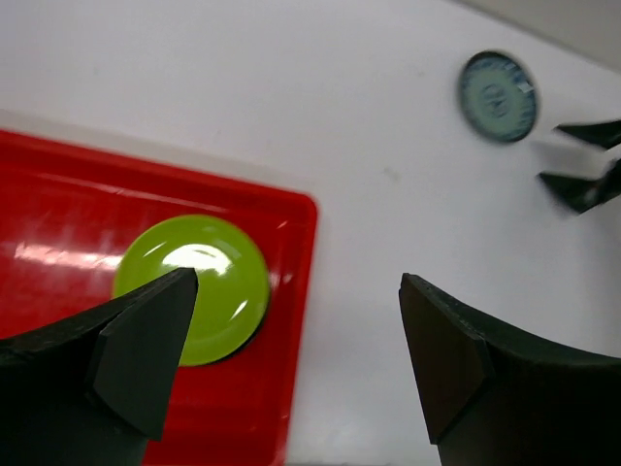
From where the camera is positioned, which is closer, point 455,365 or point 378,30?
point 455,365

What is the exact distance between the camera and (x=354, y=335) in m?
0.494

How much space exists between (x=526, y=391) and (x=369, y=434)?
1.587ft

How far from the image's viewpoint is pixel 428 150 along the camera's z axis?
55.9 cm

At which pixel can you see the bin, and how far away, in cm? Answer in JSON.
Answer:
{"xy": [58, 223], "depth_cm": 40.5}

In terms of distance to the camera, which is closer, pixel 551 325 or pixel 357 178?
pixel 357 178

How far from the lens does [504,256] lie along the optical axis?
1.895ft

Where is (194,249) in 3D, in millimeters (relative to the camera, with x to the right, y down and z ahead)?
(-122, 14, 402)

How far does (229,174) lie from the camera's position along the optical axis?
470 millimetres

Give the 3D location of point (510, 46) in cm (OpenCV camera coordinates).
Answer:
(33.5, -31.8, 62.9)

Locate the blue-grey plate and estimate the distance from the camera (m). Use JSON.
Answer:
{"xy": [497, 97], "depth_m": 0.605}

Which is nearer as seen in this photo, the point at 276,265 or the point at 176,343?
the point at 176,343

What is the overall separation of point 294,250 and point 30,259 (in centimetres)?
27.8

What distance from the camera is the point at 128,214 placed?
1.398 feet

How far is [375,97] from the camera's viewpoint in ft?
1.779

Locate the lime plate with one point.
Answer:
(204,286)

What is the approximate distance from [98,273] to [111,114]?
0.184m

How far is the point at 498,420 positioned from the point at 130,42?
1.738 feet

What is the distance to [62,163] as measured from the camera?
379 millimetres

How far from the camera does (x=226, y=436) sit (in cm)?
42.1
